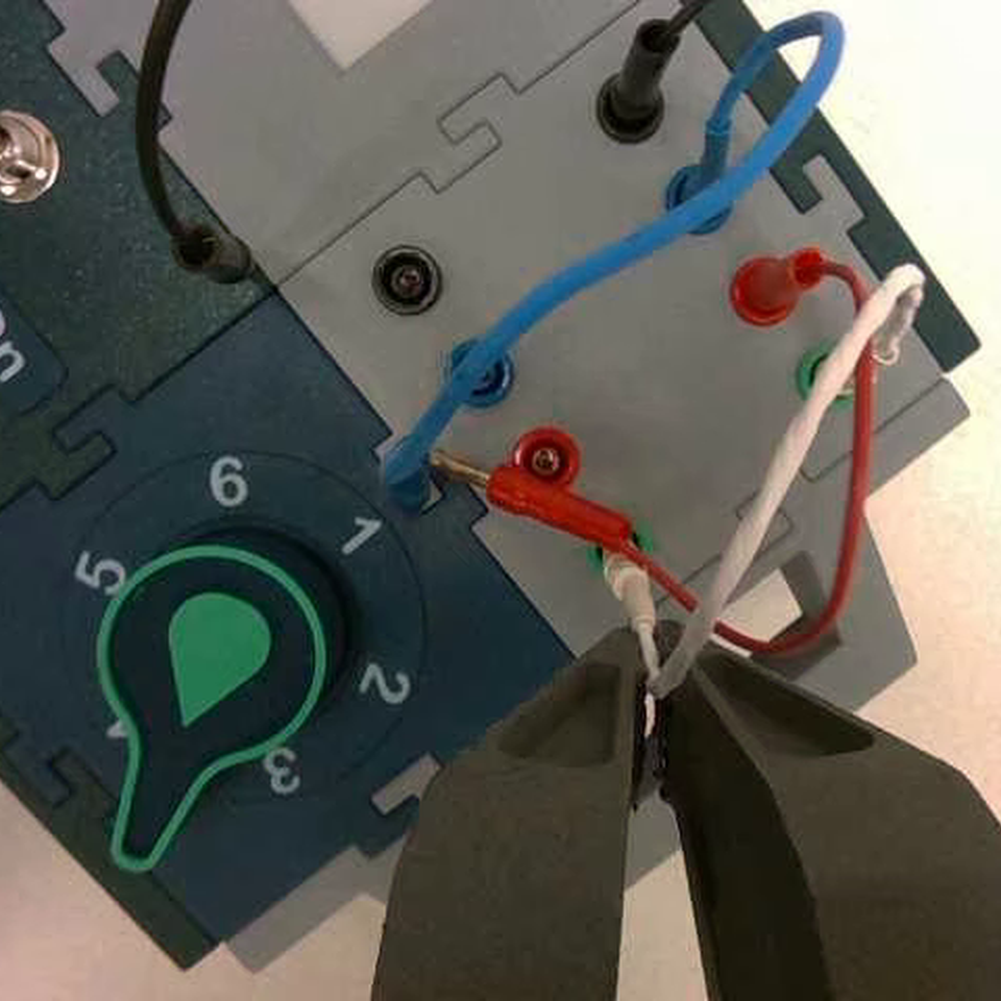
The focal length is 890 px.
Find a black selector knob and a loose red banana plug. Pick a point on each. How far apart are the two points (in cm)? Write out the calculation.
Black selector knob: at (220, 643), depth ≈ 16.4 cm
Loose red banana plug: at (559, 507), depth ≈ 17.7 cm
Gap across the image ≈ 6.7 cm
Depth gap = 17.7 - 16.4 = 1.3 cm
Total distance = √(gap across the image² + depth gap²) = √(6.7² + 1.3²) = 6.8 cm
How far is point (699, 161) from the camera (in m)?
0.18
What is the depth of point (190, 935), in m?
0.19
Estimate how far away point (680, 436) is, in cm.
18.7
